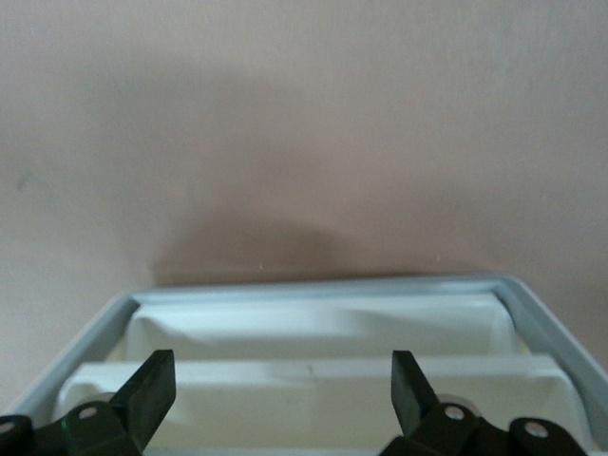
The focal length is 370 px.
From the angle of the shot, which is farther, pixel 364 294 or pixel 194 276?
pixel 194 276

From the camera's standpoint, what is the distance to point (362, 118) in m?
0.22

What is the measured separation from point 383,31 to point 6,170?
267 millimetres

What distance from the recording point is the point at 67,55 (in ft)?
0.72

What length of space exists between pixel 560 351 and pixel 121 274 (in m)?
0.29

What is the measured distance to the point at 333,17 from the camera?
0.20 metres

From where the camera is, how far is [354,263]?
0.844 feet

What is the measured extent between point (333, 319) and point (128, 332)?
14.0cm

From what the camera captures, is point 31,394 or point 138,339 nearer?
point 31,394

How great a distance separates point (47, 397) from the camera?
0.611 feet

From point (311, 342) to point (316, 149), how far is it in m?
0.13

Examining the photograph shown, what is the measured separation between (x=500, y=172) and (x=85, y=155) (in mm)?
267

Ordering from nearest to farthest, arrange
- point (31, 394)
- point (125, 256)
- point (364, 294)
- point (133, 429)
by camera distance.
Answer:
point (133, 429) < point (31, 394) < point (364, 294) < point (125, 256)

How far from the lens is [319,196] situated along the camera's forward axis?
24.0 centimetres

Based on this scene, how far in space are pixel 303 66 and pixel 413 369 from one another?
0.551 ft

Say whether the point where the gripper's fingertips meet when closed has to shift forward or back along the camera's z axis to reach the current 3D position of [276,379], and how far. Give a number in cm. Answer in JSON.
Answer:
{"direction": "forward", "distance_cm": 1.9}

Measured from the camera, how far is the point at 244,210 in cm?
25.0

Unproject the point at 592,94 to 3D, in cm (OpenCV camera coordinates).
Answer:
(15.6, -7.5, 20.0)

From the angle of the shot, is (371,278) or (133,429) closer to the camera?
(133,429)

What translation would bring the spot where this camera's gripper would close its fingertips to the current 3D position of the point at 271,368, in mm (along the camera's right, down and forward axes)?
(-8, 7, 24)

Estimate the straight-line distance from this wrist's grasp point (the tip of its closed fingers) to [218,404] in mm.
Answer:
55

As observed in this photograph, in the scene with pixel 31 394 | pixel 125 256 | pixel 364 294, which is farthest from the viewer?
pixel 125 256

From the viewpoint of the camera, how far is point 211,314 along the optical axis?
0.26 metres

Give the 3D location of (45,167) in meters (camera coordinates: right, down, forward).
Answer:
(-0.181, -0.045, 0.252)

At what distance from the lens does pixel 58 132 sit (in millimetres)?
241

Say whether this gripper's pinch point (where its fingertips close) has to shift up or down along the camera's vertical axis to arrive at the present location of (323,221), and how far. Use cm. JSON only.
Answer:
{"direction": "up", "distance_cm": 6.9}

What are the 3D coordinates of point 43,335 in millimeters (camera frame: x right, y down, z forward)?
(-230, 90, 318)
